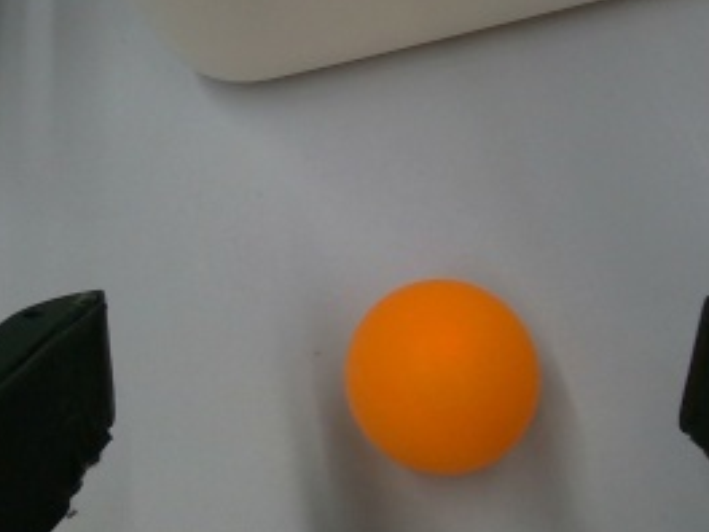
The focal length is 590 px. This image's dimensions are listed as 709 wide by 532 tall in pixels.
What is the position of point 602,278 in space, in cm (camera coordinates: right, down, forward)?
(6.4, 0.3, 15.3)

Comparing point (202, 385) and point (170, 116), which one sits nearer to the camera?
point (202, 385)

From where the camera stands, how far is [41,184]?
179 mm

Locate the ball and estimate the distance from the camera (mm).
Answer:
[441, 377], 108 mm

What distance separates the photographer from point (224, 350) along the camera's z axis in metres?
0.152

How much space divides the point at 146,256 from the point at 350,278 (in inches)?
2.34

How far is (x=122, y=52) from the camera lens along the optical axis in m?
0.199

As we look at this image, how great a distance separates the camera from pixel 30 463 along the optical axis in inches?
2.56

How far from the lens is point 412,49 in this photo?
0.189 m

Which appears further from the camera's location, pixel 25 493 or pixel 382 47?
pixel 382 47

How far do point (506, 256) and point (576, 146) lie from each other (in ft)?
0.136

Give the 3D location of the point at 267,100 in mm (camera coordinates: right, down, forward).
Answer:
(-28, -53, 186)

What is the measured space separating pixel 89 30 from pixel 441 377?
7.12 inches

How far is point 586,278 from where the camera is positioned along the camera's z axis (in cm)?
15.3

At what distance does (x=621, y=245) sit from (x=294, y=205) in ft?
0.295

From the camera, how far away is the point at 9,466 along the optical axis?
6.1cm

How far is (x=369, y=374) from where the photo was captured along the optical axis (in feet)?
0.372
